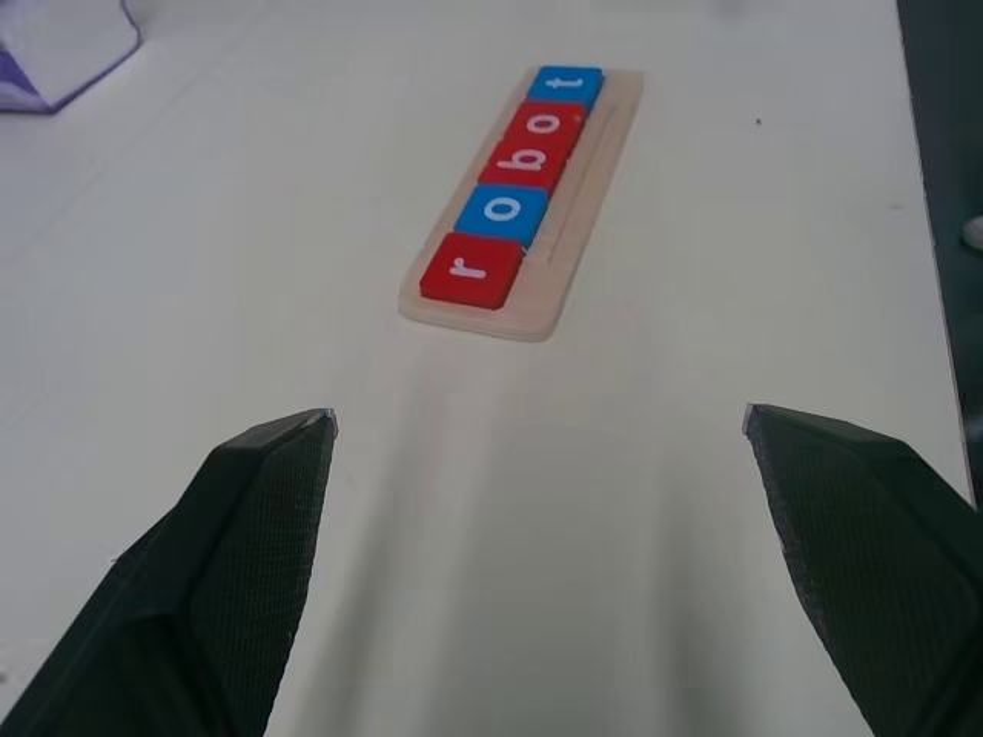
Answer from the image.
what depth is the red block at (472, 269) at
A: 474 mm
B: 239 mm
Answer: B
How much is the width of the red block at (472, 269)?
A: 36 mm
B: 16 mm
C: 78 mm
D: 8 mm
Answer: A
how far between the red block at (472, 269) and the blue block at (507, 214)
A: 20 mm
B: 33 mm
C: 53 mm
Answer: B
